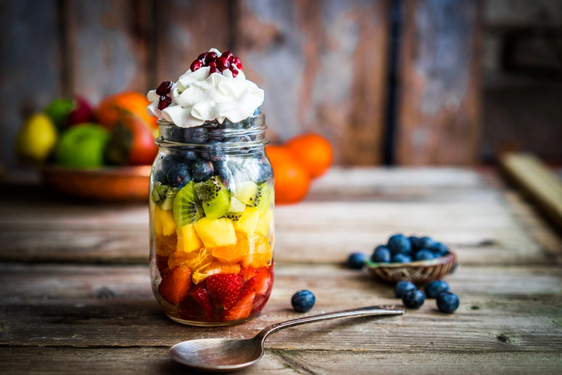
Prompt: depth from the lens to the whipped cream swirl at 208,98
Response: The whipped cream swirl at 208,98 sits about 48.7 centimetres away.

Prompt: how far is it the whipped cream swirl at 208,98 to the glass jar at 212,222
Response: Somewhere around 7.5 centimetres.

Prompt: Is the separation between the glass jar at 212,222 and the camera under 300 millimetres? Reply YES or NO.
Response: NO

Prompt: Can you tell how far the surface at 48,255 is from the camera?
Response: About 62.2 centimetres from the camera.

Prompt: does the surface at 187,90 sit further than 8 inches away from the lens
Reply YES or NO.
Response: YES

